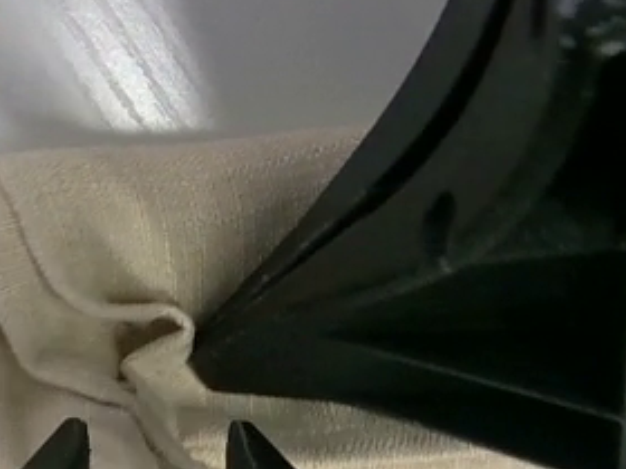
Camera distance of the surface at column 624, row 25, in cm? 7.6 cm.
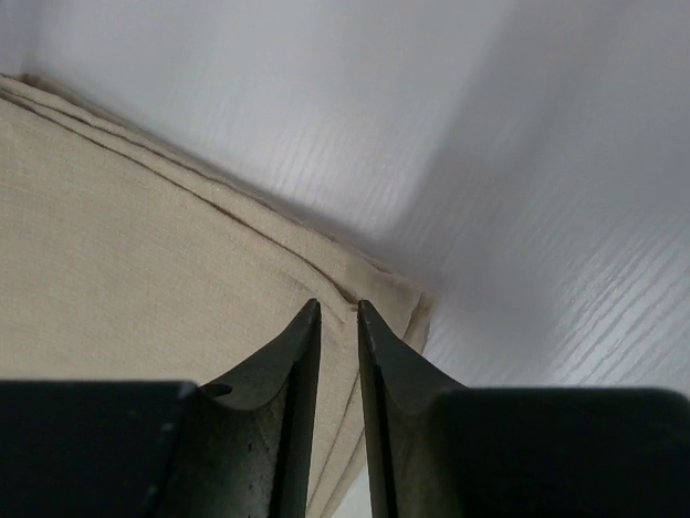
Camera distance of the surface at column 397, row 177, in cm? 15.8 cm.
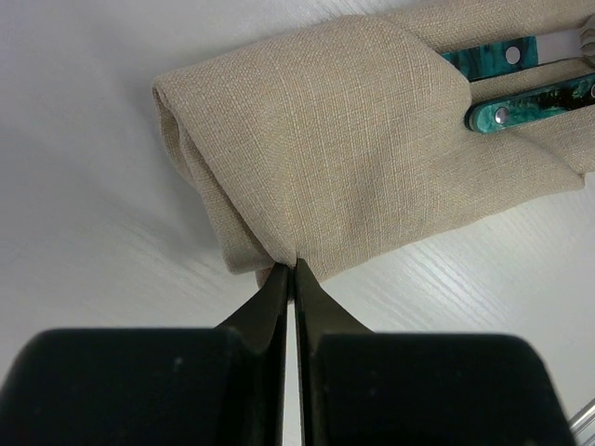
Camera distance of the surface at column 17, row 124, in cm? 11.9 cm.
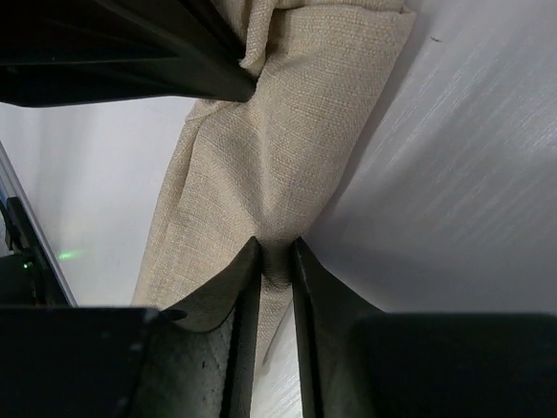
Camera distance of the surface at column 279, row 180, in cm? 12.6 cm.
